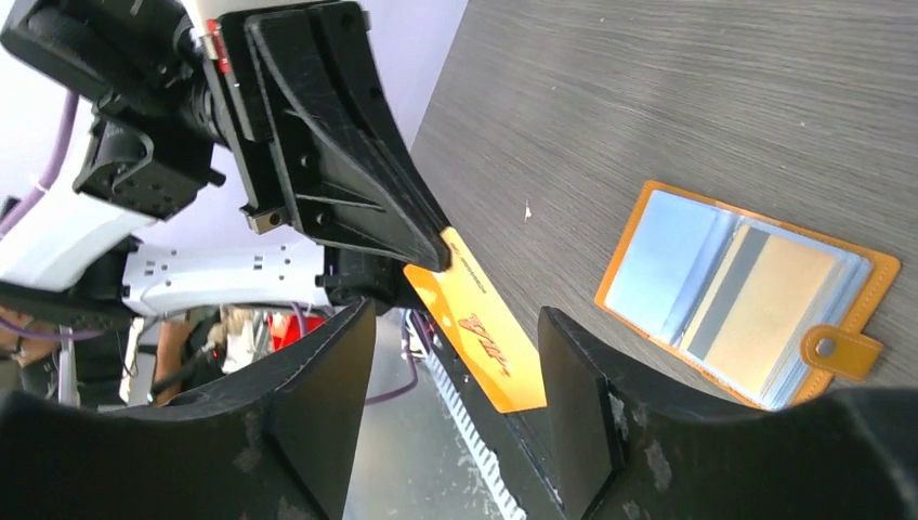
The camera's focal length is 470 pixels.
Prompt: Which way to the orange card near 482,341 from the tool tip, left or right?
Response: Right

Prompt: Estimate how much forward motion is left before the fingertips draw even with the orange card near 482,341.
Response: About 23 millimetres

